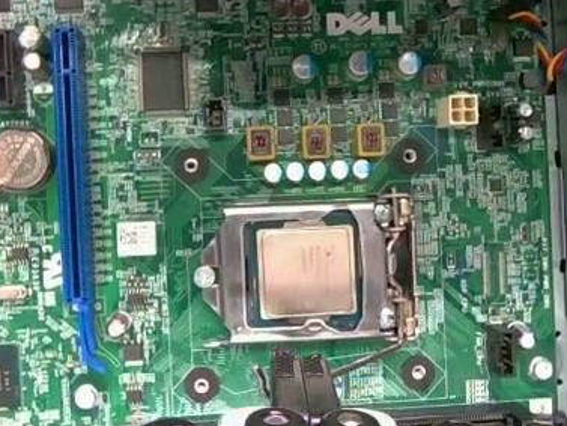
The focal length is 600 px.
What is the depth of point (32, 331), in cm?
20.2
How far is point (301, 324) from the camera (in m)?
0.202
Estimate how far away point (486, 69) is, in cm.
20.9
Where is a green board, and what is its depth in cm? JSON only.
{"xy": [169, 194], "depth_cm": 20.4}
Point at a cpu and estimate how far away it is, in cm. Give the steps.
Position in the image: (309, 273)
Edges: (257, 272), (354, 268)
Apparent span = √((354 − 257)² + (272 − 268)²) = 97 px
Physical span ≈ 3.3 cm
Distance from the camera = focal length × physical span ÷ apparent span = 600 × 3.3 ÷ 97 = 20.4 cm
